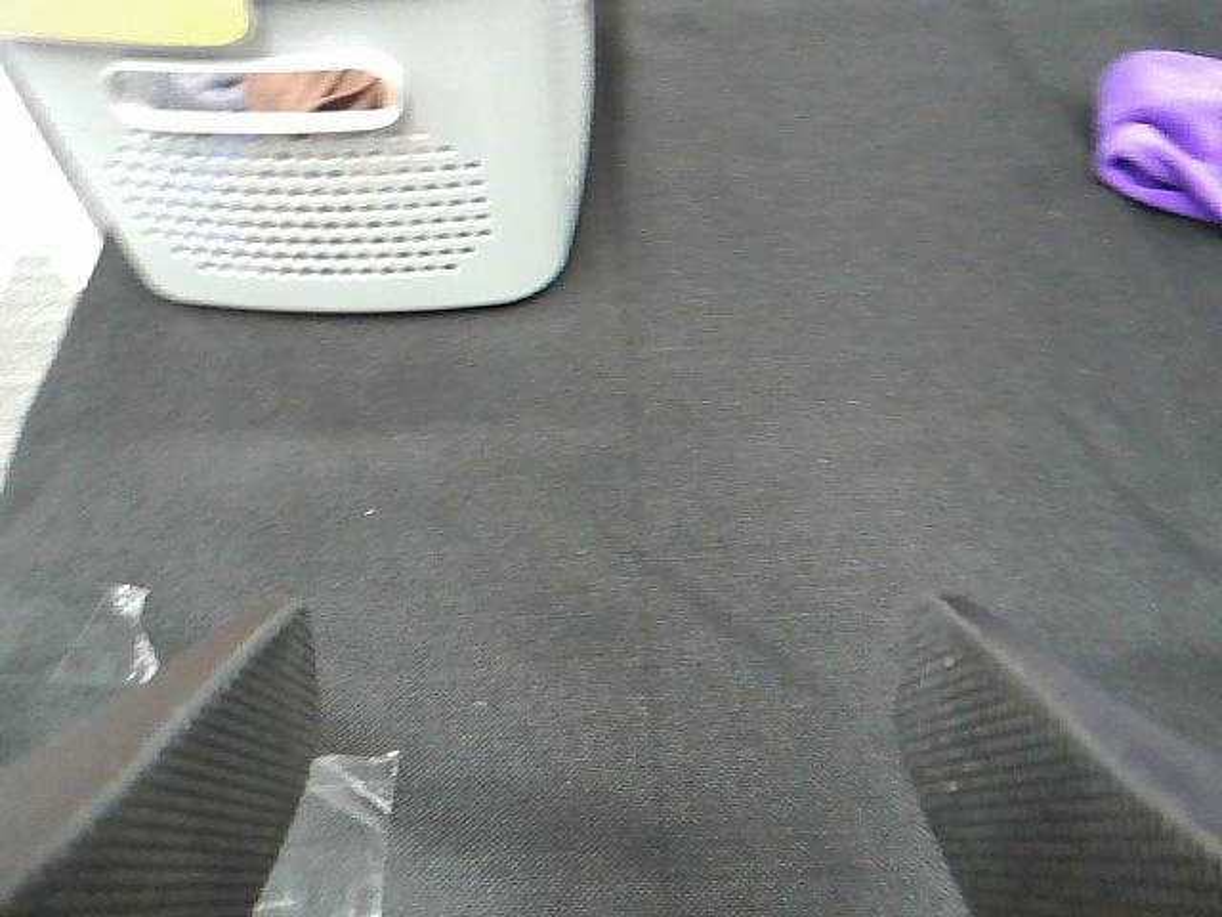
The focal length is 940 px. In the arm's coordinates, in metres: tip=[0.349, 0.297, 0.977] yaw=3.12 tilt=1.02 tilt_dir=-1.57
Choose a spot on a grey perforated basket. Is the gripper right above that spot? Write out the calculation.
Grey perforated basket: at (344, 191)
Where the gripper would land: below the image
Offset right in the image ≈ -0.125 m
Offset up in the image ≈ 0.302 m
Image right, in the arm's axes = (cos(yaw), sin(yaw)) = (cos(3.12), sin(3.12)) = (-1.000, 0.022)
Image up, in the arm's axes = (-sin(yaw), cos(yaw)) = (-0.022, -1.000)
Move = offset right · image right + offset up · image up = -0.125 · (-1.000, 0.022) + 0.302 · (-0.022, -1.000) = (0.118, -0.305) m
Goal = tip + move = (0.349, 0.297) + (0.118, -0.305) = (0.467, -0.008) m
Length of the move = √(0.118² + (-0.305)²) = 0.327 m
Lined up (within 0.02 m)? 0.327 ≥ 0.02, so no
